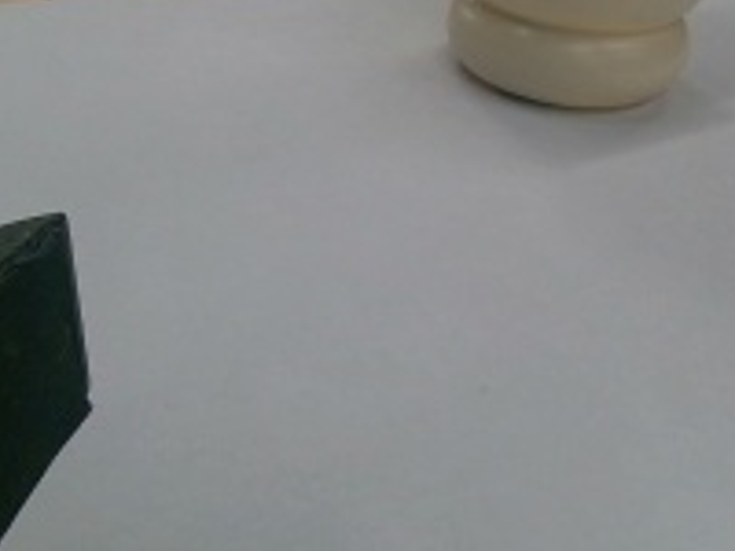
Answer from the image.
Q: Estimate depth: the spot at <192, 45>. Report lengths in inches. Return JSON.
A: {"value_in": 14.0}
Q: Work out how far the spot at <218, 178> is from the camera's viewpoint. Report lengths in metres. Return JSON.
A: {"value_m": 0.271}
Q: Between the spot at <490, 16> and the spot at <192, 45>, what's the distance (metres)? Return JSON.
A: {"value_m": 0.135}
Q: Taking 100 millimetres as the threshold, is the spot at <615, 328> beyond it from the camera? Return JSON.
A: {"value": true}
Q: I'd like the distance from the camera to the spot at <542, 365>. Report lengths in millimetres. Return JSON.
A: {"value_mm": 208}
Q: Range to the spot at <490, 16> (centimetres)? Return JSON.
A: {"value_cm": 31.6}
